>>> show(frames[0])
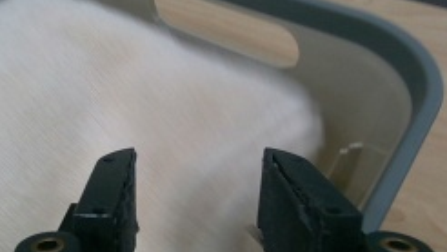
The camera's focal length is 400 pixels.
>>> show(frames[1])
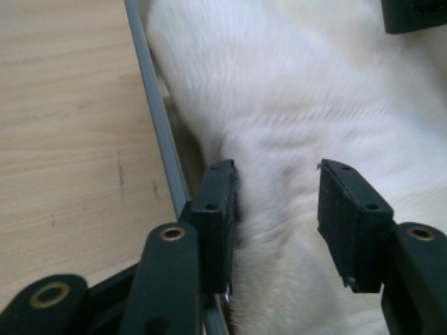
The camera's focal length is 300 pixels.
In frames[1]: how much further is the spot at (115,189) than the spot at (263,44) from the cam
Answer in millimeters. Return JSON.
{"value_mm": 34}
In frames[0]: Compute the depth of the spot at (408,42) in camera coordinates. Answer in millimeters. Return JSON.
{"value_mm": 144}
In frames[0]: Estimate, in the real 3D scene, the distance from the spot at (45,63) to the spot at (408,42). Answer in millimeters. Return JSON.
{"value_mm": 142}
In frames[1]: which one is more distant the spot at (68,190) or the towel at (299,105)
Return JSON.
{"value": "spot at (68,190)"}
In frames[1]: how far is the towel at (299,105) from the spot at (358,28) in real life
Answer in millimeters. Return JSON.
{"value_mm": 84}
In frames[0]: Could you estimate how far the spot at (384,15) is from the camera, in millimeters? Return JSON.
{"value_mm": 314}
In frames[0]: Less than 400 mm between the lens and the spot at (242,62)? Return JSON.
{"value": true}
